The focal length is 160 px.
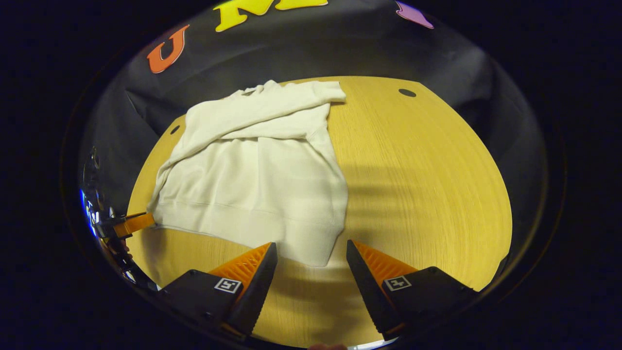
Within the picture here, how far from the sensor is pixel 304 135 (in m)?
0.235

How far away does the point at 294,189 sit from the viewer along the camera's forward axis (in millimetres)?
191

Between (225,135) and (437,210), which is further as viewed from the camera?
(225,135)

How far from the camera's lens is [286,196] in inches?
7.36

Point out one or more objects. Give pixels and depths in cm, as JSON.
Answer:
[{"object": "wooden table", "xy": [423, 170], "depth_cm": 18.4}, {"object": "cream sweatshirt", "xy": [252, 179], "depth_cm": 21.0}]

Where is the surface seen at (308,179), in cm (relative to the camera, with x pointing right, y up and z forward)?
(-0.5, 0.0, 19.8)

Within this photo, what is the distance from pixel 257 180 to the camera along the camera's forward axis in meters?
0.207

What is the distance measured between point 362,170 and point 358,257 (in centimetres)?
12.7

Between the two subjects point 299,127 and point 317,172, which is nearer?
point 317,172

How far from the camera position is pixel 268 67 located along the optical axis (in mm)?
377

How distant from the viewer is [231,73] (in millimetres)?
374

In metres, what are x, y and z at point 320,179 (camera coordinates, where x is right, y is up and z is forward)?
(0.011, -0.001, 0.196)

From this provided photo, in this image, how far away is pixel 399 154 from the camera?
205mm

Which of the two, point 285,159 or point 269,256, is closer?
point 269,256

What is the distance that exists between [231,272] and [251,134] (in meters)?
0.239

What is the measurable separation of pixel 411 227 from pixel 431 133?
0.216 meters

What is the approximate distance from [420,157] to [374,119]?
0.122 m

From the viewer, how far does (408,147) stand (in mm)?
211
